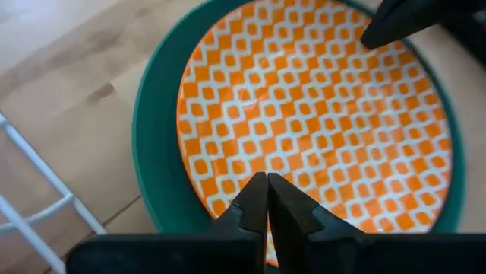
[INFO] tool-frame planar fingertip move to the teal plate @ (179,214): left 50 mm / down 38 mm
[INFO] tool-frame planar fingertip move to the patterned plate @ (309,107): right 43 mm / up 10 mm
